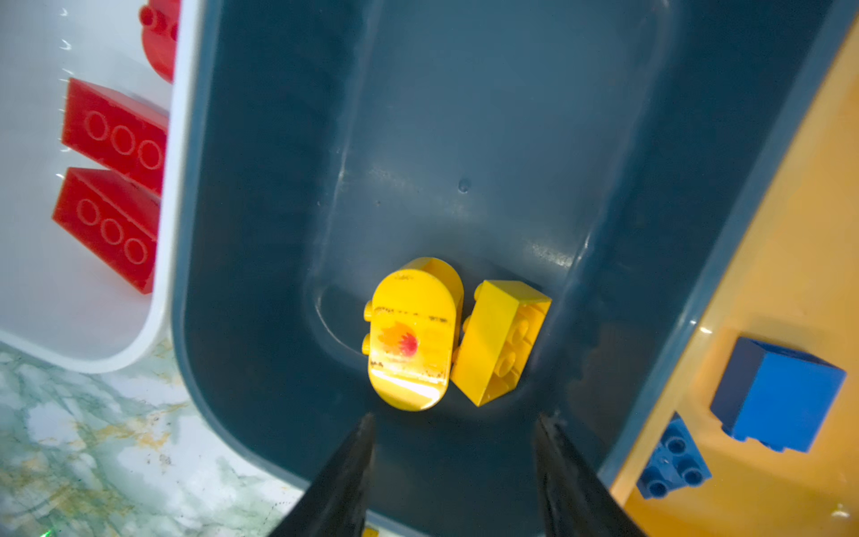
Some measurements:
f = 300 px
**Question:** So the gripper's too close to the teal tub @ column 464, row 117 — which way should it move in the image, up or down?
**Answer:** down

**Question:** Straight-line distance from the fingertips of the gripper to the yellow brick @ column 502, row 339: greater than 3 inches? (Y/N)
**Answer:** N

